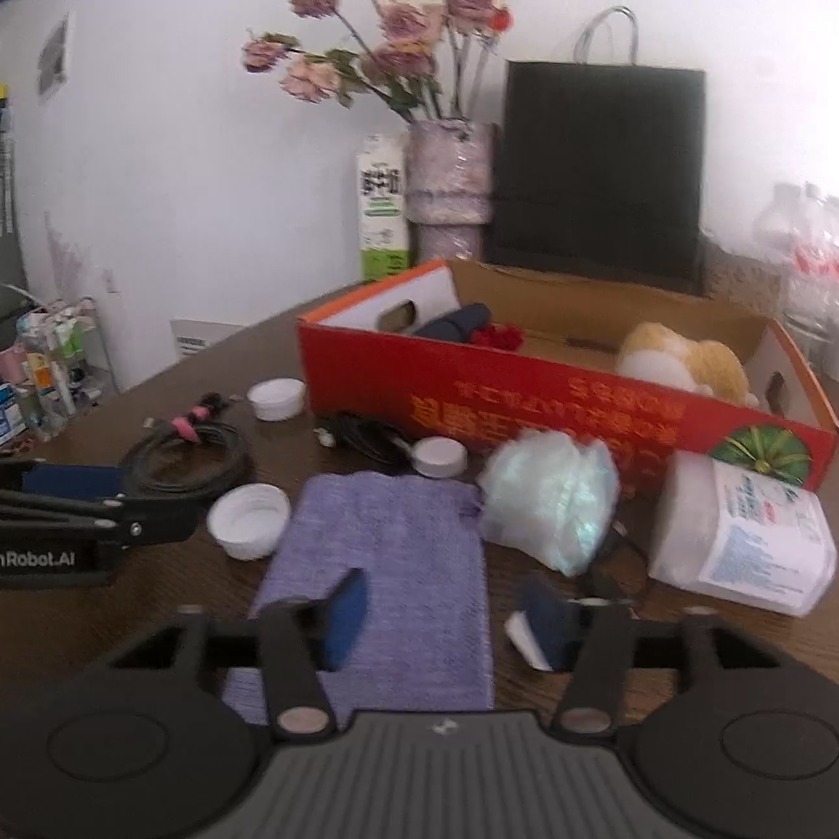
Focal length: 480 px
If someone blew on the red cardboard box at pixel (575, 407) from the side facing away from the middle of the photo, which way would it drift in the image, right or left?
Left
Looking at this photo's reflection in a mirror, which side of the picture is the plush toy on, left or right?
Left
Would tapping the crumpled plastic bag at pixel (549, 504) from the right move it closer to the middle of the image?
Yes
